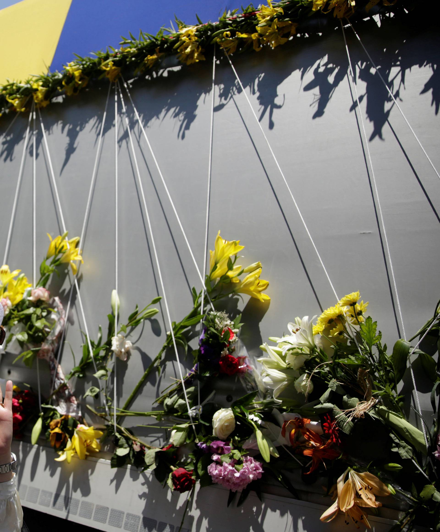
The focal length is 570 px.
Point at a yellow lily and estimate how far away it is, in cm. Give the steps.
Location: (356, 496)
Endpoints: (324, 522), (378, 479)
Apparent size = sqrt((378 - 324)^2 + (522 - 479)^2) = 69 px
Real size ≈ 17.0 cm
Depth = focal length * real size / apparent size = 570 * 17.0 / 69 = 140.4 cm
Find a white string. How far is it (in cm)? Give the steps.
Location: (385, 234)
Endpoints: (340, 23), (427, 448)
Apparent size = sqrt((427 - 340)^2 + (448 - 23)^2) = 434 px
Real size ≈ 124.6 cm
Depth = focal length * real size / apparent size = 570 * 124.6 / 434 = 163.6 cm
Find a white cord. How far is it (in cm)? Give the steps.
Location: (157, 259)
Endpoints: (120, 86), (194, 432)
Apparent size = sqrt((194 - 120)^2 + (432 - 86)^2) = 354 px
Real size ≈ 115.6 cm
Depth = focal length * real size / apparent size = 570 * 115.6 / 354 = 186.1 cm
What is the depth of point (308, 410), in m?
1.52
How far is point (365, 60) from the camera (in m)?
1.81
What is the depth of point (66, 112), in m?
2.37
